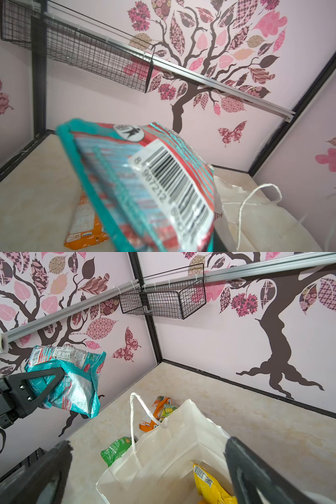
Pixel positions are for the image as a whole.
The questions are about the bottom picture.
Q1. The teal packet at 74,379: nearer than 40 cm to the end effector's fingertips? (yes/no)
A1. Yes

